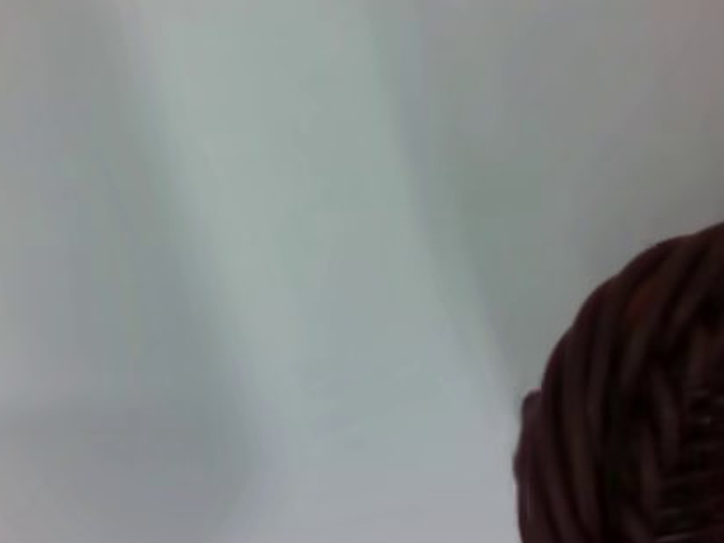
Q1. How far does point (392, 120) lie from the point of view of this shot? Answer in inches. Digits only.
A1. 10.3

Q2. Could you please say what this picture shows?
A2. A dark brown, rounded object with a ridged, woven-looking surface is partly in view at the lower right, in front of a plain, pale grey-green surface with soft shadows.

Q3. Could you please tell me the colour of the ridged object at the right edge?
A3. It is a dark reddish-brown.

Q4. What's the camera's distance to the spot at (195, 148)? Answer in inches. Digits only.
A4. 10.3

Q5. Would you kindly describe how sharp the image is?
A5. Blurry, with little fine detail.

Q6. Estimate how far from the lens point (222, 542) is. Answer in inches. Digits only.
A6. 10.5

